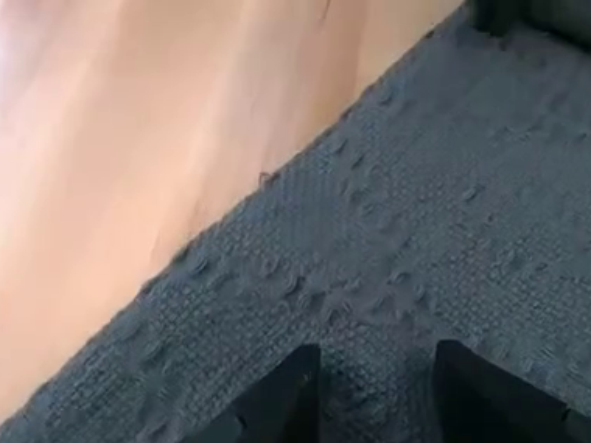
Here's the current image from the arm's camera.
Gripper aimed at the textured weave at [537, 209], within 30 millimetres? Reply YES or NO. NO.
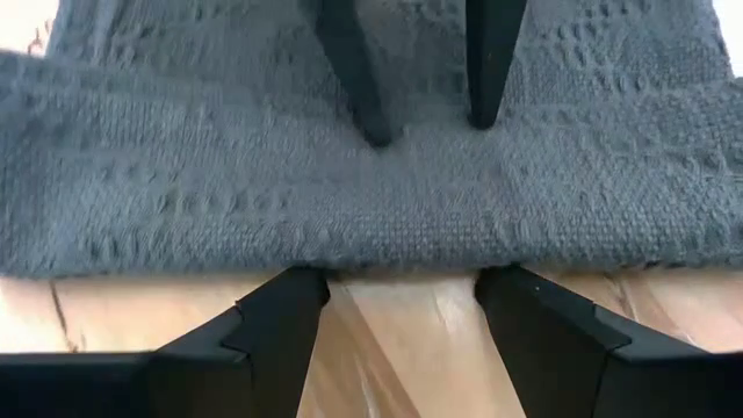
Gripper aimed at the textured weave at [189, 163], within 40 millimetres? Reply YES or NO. NO.
